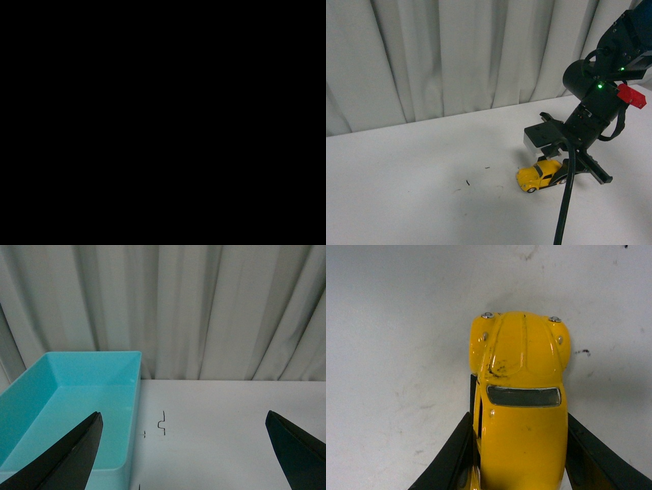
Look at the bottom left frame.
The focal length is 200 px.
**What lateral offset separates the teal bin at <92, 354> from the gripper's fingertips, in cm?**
Left 18.3 cm.

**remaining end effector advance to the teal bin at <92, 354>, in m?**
Roughly 0.379 m.

